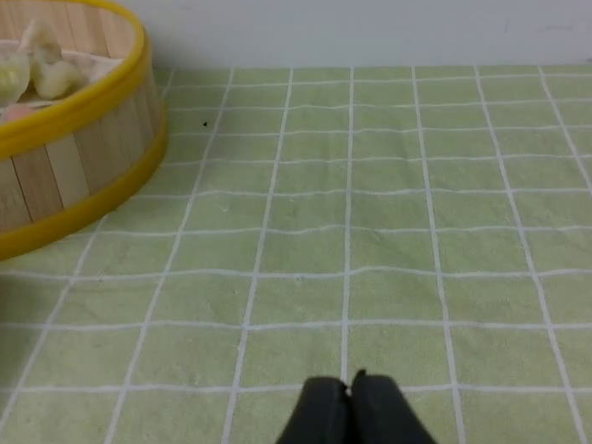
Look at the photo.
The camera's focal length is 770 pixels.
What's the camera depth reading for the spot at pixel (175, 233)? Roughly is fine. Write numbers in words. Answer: Forty-three centimetres
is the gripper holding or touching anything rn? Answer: Nothing visible in the gripper
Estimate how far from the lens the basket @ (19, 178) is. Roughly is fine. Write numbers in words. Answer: Forty-one centimetres
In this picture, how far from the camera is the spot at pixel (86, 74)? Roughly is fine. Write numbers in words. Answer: Fifty-three centimetres
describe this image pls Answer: A dark gripper points over a mostly empty green surface with a white grid, with part of a round, yellow-rimmed wooden container holding pale items at the upper left.
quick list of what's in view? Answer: Round wood-sided container with pale items, green tiled surface, pale wall, dark gripper tips
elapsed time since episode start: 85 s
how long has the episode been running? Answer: It has been running for 85 s.
